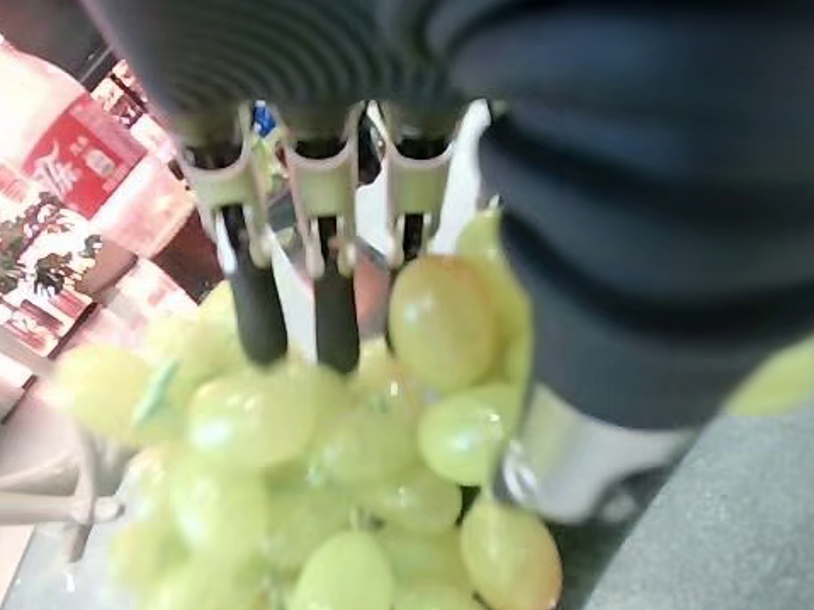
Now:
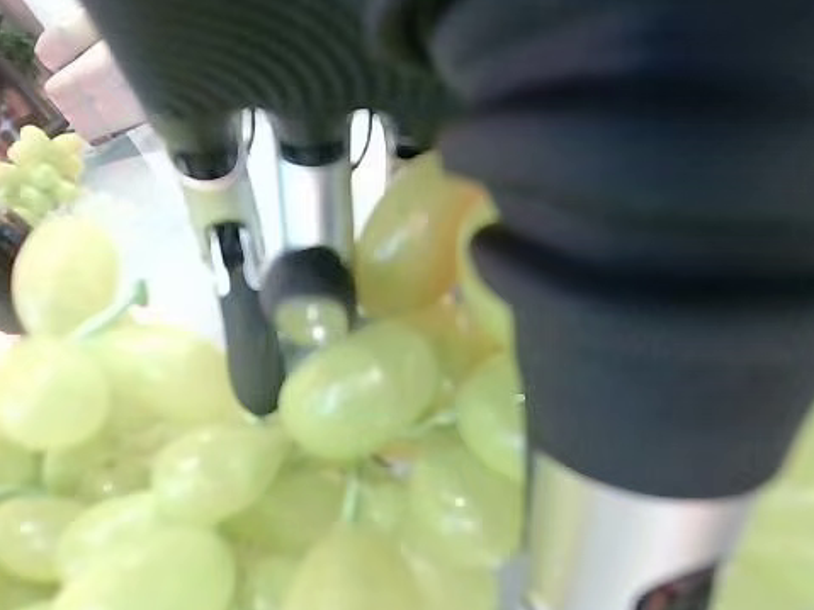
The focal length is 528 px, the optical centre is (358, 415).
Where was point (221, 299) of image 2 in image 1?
moved
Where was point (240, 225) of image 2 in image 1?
moved
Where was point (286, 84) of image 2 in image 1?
on the gripper
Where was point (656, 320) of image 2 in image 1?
on the gripper
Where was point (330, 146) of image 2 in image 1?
on the gripper
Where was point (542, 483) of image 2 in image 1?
on the gripper
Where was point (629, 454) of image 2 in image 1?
on the gripper
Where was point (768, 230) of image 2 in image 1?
on the gripper
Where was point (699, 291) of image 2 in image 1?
on the gripper
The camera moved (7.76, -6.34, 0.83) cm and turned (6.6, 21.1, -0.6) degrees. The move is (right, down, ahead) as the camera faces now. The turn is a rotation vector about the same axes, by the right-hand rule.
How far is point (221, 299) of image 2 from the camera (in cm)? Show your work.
Match in image 1: it moved, so can't triangulate
Estimated depth ≈ 11.8 cm
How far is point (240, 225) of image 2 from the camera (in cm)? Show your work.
Match in image 1: it moved, so can't triangulate
Estimated depth ≈ 11.8 cm
